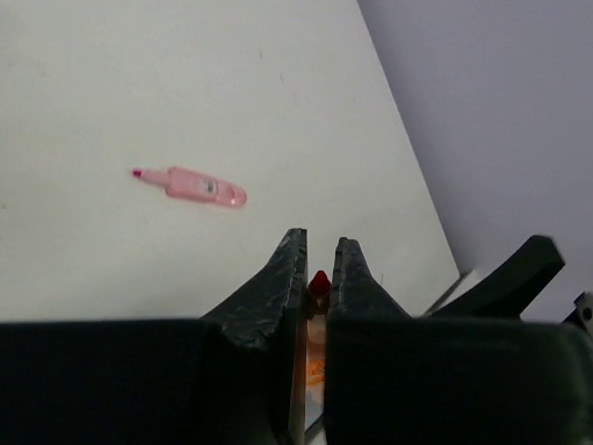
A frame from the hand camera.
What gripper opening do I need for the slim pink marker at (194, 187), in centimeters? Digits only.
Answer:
2.9
